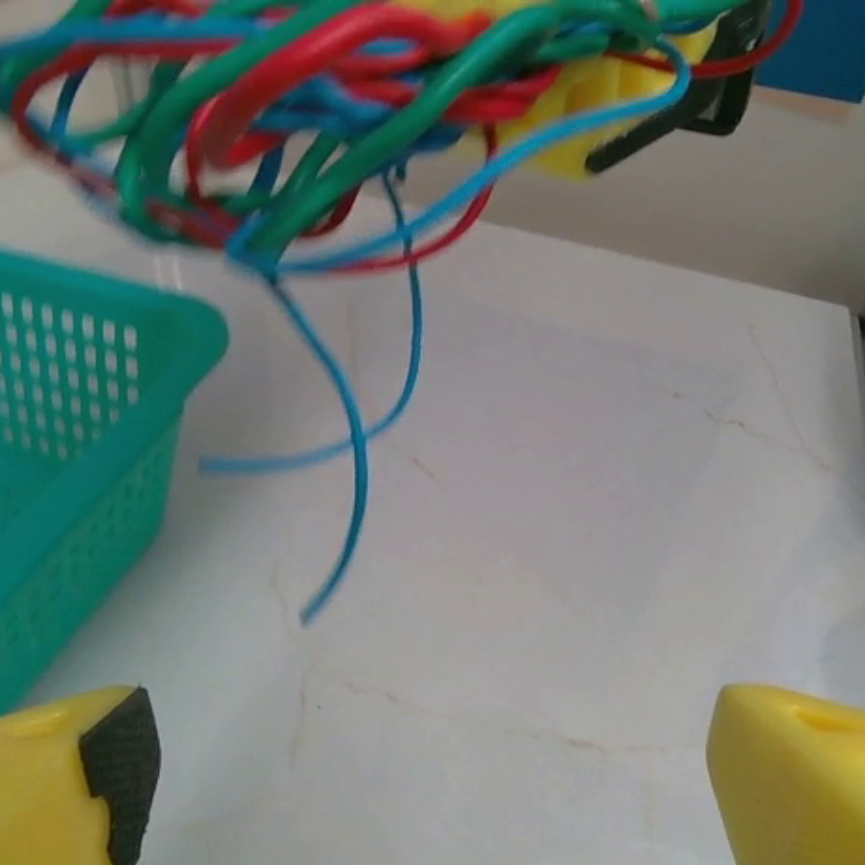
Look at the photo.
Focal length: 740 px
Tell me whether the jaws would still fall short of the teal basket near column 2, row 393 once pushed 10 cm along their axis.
yes
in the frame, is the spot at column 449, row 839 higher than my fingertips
no
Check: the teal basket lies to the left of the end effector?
yes
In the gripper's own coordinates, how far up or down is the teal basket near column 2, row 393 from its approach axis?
5.4 cm down
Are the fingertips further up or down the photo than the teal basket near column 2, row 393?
down
